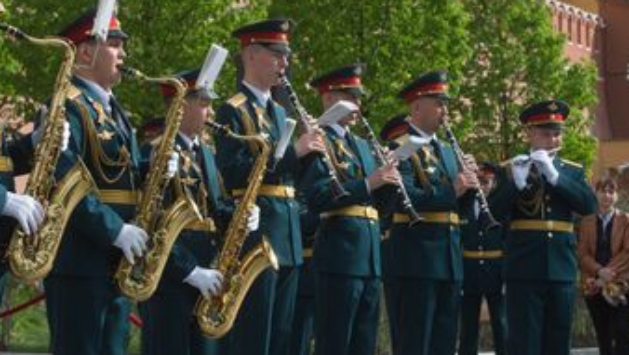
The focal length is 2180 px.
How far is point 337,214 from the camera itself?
487 inches

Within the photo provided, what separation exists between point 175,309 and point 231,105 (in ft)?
4.99

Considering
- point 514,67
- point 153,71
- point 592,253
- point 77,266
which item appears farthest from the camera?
point 514,67

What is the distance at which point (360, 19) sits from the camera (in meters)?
32.8

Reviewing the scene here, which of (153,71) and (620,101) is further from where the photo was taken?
(620,101)

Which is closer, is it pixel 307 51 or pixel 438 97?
pixel 438 97

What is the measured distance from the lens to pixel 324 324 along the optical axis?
12471mm

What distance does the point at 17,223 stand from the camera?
881cm

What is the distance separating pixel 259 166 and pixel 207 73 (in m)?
0.98

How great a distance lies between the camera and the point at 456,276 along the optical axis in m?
13.3

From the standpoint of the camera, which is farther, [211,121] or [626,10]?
[626,10]

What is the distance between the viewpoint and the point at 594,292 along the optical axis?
18768 mm

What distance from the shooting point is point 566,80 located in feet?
139

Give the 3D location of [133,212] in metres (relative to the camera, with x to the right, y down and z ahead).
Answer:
(-0.83, 0.16, 9.99)

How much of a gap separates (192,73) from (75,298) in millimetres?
2079

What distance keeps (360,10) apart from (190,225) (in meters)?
22.5

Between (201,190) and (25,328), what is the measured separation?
47.9 feet

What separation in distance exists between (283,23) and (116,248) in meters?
2.52

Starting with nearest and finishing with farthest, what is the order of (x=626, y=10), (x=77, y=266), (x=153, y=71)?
(x=77, y=266)
(x=153, y=71)
(x=626, y=10)

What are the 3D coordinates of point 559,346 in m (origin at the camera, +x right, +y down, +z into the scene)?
(1.54, 1.07, 13.72)

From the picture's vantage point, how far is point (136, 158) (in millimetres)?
10094

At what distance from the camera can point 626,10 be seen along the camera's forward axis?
2539 inches

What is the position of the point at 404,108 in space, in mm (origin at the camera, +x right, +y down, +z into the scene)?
(1414, -1079, 34122)
